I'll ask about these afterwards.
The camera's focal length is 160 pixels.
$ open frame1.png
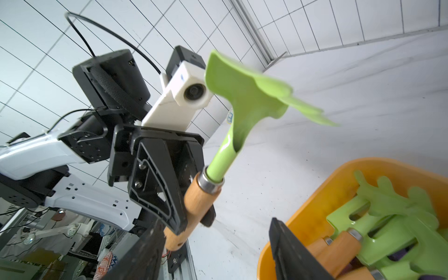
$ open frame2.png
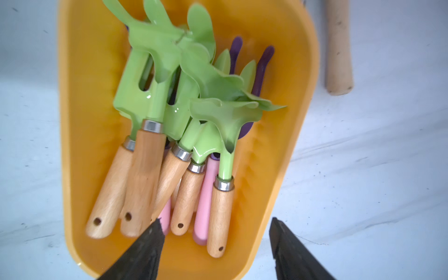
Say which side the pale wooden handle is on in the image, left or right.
right
